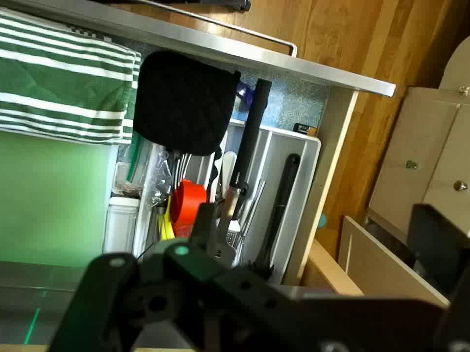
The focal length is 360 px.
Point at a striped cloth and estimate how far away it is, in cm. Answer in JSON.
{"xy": [30, 78], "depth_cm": 55.0}
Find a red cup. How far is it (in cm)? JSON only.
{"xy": [190, 200], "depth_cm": 69.2}
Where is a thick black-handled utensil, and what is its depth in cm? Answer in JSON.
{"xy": [252, 129], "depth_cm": 72.2}
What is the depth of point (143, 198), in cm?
70.8
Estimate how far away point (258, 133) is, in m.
0.76
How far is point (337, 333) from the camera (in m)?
0.07
